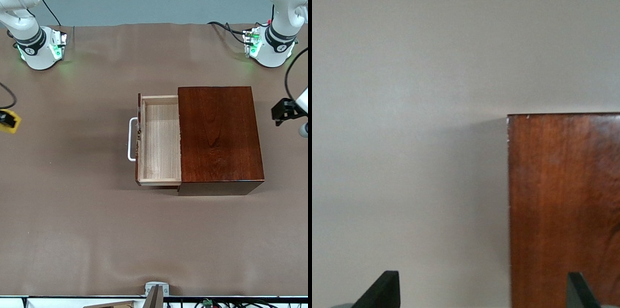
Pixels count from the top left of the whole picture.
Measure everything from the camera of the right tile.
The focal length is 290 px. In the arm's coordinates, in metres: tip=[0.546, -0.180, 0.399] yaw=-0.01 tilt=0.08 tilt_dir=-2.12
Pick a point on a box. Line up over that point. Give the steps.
Box: pixel (616, 227)
Where the gripper would land: (504, 177)
Error right in the image ~ 0.147 m
Error up in the image ~ -0.033 m
Image right, in the arm's axes = (cos(yaw), sin(yaw)) = (cos(-0.01), sin(-0.01)) = (1.000, -0.010)
Image up, in the arm's axes = (-sin(yaw), cos(yaw)) = (0.010, 1.000)
Move = error right * image right + error up * image up = 0.147 * (1.000, -0.010) + (-0.033) * (0.010, 1.000) = (0.147, -0.034) m
Goal = tip + move = (0.546, -0.180) + (0.147, -0.034) = (0.693, -0.214) m
Distance to move = sqrt(0.147**2 + (-0.034)**2) = 0.151 m
Lined up already (within 0.02 m)? 0.151 >= 0.02, so no
